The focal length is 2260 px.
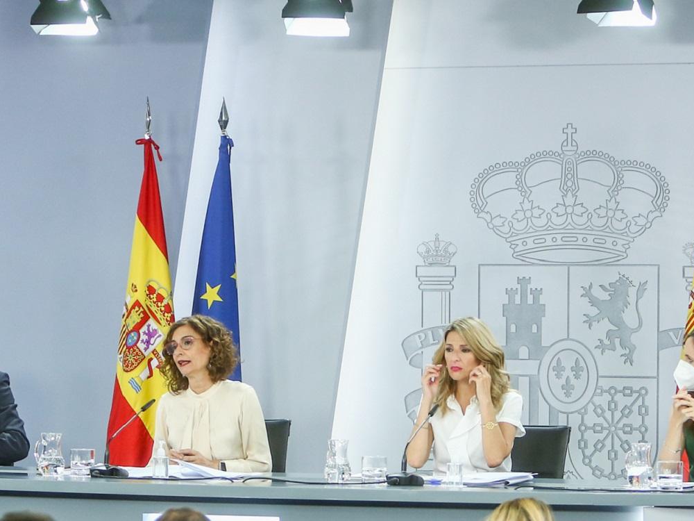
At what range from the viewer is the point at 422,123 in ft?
37.4

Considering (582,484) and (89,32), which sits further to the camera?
(89,32)

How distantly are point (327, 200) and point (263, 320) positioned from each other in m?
0.68

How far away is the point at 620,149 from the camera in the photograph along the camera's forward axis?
1109 centimetres

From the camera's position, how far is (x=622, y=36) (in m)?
11.2

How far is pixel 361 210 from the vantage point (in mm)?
11190

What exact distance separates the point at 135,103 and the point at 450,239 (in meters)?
1.72

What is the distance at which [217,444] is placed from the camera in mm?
8548

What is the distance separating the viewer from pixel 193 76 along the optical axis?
446 inches

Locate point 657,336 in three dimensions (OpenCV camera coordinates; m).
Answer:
(1.49, 0.36, 10.89)

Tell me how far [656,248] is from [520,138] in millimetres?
875

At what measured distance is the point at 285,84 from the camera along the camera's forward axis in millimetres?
11473

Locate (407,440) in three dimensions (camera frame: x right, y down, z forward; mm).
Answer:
(295, 882, 11131)

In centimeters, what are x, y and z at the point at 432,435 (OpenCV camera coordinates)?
(32, 66, 852)

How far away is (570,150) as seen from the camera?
1114 cm

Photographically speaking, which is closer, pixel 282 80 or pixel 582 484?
pixel 582 484

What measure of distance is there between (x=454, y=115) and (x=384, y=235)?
70 cm

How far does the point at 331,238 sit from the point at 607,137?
145 cm

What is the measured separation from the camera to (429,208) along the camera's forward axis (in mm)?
11336

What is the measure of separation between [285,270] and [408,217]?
673mm
